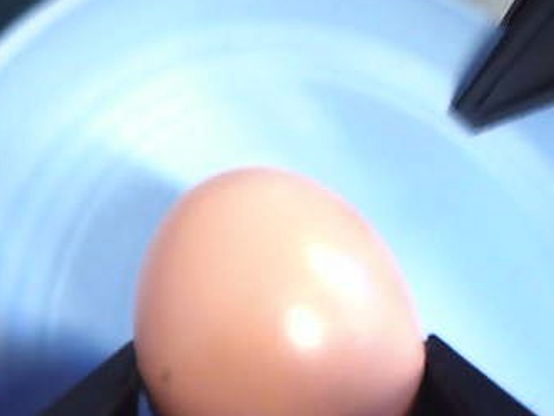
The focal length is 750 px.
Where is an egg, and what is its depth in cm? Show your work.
Location: (280, 335)
Edges: (147, 390), (413, 310)
Size in the image = √((413 − 147)² + (390 − 310)²) = 278 px
Physical size ≈ 4.3 cm
Depth = focal length × physical size / size in the image = 750 × 4.3 / 278 = 11.6 cm
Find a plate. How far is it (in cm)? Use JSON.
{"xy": [187, 64], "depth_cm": 20.7}
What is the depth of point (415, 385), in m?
0.115
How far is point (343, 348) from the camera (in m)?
0.110
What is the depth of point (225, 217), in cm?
11.9
